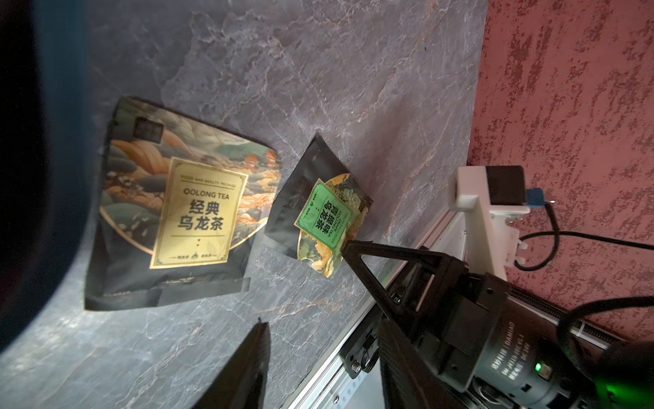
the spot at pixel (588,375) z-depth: 12.5 centimetres.
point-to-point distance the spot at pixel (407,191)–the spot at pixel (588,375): 19.1 centimetres.
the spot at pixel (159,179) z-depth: 10.3 centimetres.
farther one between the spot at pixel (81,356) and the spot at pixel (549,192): The spot at pixel (549,192).
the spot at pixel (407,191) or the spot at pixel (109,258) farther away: The spot at pixel (407,191).
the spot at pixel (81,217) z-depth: 9.3 centimetres.
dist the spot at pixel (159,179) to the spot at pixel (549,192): 54.7 centimetres.
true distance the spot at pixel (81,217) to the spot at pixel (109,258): 1.9 centimetres.
